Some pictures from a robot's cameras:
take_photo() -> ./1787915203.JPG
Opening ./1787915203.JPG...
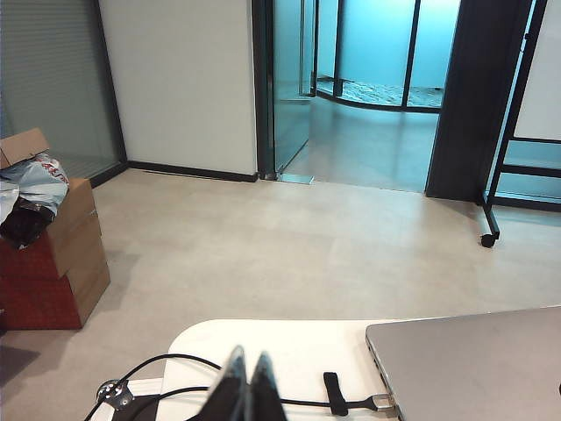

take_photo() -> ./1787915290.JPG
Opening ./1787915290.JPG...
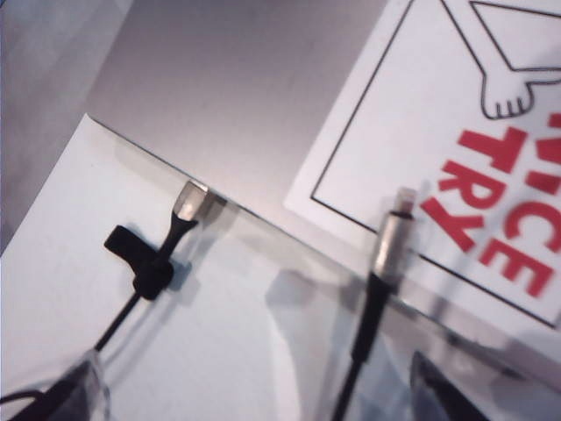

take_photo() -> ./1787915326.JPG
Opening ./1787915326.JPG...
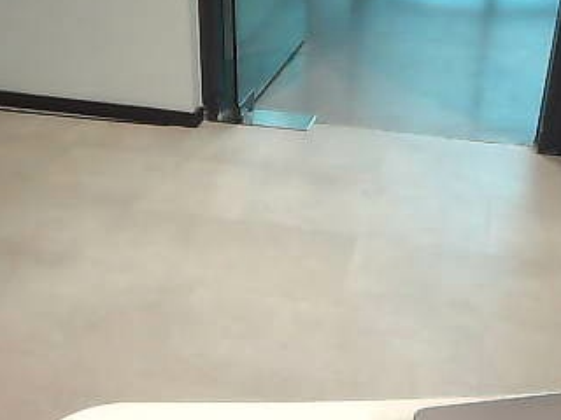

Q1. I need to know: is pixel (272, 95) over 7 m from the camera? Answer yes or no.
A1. No

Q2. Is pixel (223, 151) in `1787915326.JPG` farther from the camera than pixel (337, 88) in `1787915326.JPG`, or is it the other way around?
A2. Pixel (337, 88) in `1787915326.JPG`

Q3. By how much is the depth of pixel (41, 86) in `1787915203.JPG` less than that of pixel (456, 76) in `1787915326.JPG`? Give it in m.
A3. 0.93 m

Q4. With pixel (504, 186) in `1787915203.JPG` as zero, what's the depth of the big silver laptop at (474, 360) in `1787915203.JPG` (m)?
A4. About -1.88 m

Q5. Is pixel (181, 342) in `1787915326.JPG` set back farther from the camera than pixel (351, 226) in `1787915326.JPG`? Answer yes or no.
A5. No

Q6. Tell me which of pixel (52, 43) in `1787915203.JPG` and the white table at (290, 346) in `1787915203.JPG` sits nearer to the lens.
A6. The white table at (290, 346) in `1787915203.JPG`

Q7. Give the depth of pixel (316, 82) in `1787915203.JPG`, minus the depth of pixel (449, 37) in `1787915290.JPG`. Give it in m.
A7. 2.53 m

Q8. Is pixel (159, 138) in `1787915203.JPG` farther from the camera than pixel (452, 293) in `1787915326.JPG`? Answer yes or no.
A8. Yes

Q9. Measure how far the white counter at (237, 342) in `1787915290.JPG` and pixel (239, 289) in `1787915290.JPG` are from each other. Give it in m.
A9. About 0.02 m

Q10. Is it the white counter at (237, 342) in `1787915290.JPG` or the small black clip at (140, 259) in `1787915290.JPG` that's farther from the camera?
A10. The small black clip

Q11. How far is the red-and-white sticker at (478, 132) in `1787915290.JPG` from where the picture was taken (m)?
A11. About 0.11 m

